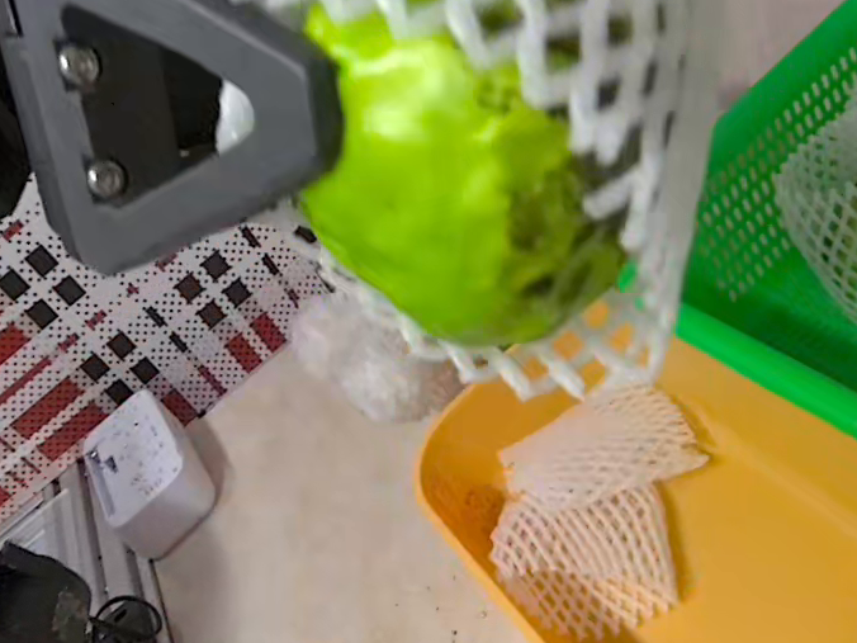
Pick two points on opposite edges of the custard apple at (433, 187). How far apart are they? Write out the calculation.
Real size ≈ 4.0 cm
Edge pixels: (362, 280), (517, 81)
Apparent size = √((517 - 362)² + (280 - 81)²) = 252 px
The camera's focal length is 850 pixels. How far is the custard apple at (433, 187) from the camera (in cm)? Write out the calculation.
Depth = focal length × real size / apparent size = 850 × 4.0 / 252 = 13.5 cm
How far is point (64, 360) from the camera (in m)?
0.762
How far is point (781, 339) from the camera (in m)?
0.485
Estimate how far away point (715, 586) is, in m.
0.417
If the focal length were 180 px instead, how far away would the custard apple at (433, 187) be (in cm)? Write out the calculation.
Depth = focal length × real size / apparent size = 180 × 4.0 / 252 = 2.9 cm
